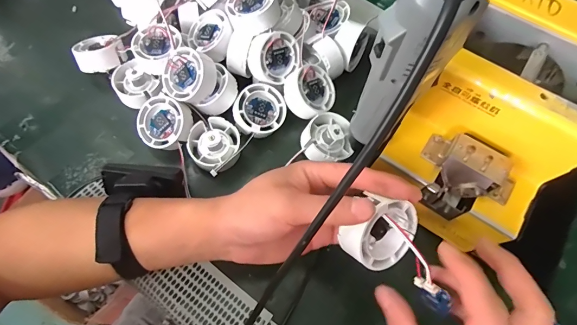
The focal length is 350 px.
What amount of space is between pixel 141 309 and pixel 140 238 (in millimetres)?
287

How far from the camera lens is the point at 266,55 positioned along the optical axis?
360mm

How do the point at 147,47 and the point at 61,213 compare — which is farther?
the point at 147,47

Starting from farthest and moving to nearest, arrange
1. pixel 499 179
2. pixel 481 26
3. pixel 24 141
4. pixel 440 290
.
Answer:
pixel 24 141 → pixel 481 26 → pixel 499 179 → pixel 440 290

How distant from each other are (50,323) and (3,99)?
0.834 m

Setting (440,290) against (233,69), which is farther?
(233,69)

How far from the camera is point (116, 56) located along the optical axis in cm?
38.2

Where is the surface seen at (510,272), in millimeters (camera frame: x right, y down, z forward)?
(135, 67, 228)

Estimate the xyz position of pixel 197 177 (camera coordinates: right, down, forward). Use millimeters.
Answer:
(-99, 16, 369)

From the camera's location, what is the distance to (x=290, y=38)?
1.218ft

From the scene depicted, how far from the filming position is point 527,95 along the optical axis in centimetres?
26.2

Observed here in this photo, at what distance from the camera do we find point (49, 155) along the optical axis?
1.187ft

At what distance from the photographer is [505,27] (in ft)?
1.005

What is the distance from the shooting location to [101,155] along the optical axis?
1.197ft

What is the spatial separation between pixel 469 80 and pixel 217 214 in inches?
8.28

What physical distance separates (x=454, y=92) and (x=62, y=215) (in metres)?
0.329

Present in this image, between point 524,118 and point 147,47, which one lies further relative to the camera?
point 147,47

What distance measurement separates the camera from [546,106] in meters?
0.259

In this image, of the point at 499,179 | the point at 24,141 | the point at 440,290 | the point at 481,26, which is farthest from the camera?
the point at 24,141

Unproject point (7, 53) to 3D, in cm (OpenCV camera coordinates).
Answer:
(-35.1, -13.5, 40.8)

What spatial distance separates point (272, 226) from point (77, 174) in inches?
9.61

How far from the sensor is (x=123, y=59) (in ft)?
1.282

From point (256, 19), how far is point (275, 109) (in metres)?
0.093
